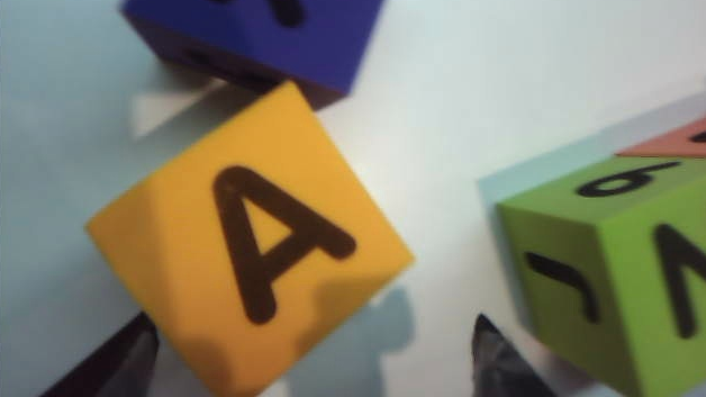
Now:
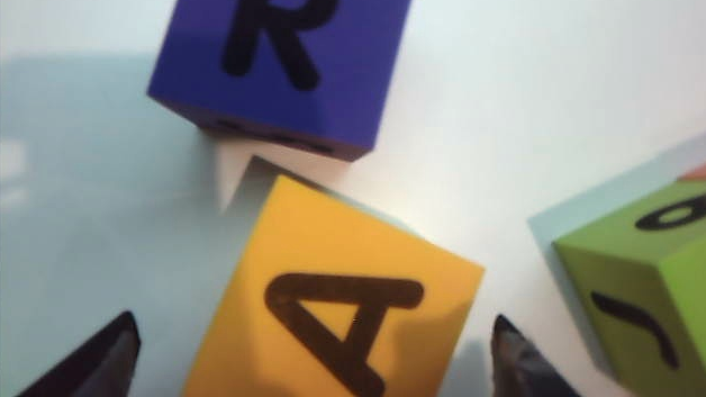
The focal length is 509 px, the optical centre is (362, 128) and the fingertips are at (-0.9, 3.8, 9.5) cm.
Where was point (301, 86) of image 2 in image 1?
[284, 21]
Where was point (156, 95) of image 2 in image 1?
[130, 14]
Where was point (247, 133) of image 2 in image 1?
[214, 69]
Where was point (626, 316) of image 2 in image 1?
[556, 275]
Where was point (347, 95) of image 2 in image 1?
[330, 36]
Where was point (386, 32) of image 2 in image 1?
out of view
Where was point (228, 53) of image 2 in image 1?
out of view
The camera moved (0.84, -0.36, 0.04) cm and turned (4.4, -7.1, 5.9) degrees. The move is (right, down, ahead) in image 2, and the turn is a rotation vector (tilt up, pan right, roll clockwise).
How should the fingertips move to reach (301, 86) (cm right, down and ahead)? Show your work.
Same point in image 1: (284, 21)
Lens distortion: small
With the camera's turn undone = (284, 21) rotated by (-4.4, 7.1, -5.9) degrees = (340, 67)
Parallax in x = 340 - 301 = 39 px
Pixels from centre = 340 - 362 = -22 px
Depth = (focal length * move right - pixels from centre * move ahead) / parallax = (509 * 0.84 - (-22) * 0.04) / 39 = (427.56 - (-0.88)) / 39 = 428.44 / 39 = 11.0 cm
Right of the camera = (x - centre x) * depth / focal length = (301 - 362) * 11.0 / 509 = -1.3 cm
Down from the camera = (y - centre y) * depth / focal length = (86 - 128) * 11.0 / 509 = -0.9 cm
From the fingertips = (right, down, depth) - fingertips = (-1.3, -0.9, 11.0) - (-0.9, 3.8, 9.5) = (-0.4, -4.7, 1.5) cm
Between the fingers? no
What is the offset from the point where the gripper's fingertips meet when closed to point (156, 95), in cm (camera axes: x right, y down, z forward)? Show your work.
Same point in image 1: (130, 14)
Lens distortion: small
With the camera's turn undone = (130, 14) rotated by (-4.4, 7.1, -5.9) degrees = (197, 79)
Parallax in x = 197 - 156 = 41 px
Pixels from centre = 197 - 362 = -165 px
Depth = (focal length * move right - pixels from centre * move ahead) / parallax = (509 * 0.84 - (-165) * 0.04) / 41 = (427.56 - (-6.6)) / 41 = 434.16 / 41 = 10.6 cm
Right of the camera = (x - centre x) * depth / focal length = (156 - 362) * 10.6 / 509 = -4.3 cm
Down from the camera = (y - centre y) * depth / focal length = (95 - 128) * 10.6 / 509 = -0.7 cm
From the fingertips = (right, down, depth) - fingertips = (-4.3, -0.7, 10.6) - (-0.9, 3.8, 9.5) = (-3.4, -4.5, 1.1) cm
Between the fingers? no
